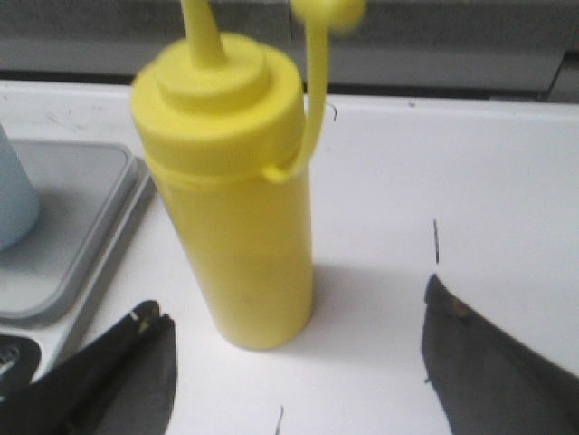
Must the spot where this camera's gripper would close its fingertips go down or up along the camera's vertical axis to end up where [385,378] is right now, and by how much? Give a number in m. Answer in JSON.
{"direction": "down", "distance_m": 0.060}

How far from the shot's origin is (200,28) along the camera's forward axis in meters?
0.14

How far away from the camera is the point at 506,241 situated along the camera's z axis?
29.6cm

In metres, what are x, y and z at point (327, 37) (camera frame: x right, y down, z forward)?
(0.008, -0.035, 0.092)

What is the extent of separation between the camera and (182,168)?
0.14 meters

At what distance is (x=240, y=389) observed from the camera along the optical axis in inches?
9.51

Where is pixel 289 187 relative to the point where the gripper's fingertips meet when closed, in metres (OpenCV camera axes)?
(-0.002, -0.039, 0.046)

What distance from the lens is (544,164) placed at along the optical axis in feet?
1.12

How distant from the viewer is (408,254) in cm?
29.4

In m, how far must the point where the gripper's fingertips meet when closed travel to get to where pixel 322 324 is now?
0.15

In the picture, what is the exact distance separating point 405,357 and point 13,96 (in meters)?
0.44

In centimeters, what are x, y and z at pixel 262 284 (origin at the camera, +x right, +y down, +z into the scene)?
(-1.1, 3.5, 20.3)

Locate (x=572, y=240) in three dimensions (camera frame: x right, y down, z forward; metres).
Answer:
(0.186, 0.022, 0.294)

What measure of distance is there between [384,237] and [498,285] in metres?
0.07

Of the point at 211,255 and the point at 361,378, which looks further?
the point at 361,378

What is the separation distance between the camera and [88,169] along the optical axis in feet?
1.03

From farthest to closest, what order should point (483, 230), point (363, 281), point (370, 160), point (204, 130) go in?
point (370, 160) > point (483, 230) > point (363, 281) > point (204, 130)

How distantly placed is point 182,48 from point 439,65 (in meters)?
0.29

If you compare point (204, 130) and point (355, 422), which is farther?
point (355, 422)

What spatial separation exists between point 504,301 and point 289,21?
0.26 metres

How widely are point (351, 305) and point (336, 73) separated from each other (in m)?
0.22

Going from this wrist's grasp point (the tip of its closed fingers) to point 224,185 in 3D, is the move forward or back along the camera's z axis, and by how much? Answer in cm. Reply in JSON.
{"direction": "forward", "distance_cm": 3.2}

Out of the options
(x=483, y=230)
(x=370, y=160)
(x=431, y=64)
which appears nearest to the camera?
(x=483, y=230)

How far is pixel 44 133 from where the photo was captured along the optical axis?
1.327 ft

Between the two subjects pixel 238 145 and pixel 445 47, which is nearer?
pixel 238 145

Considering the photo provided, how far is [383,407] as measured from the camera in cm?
23.1

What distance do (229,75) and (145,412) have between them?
0.10 meters
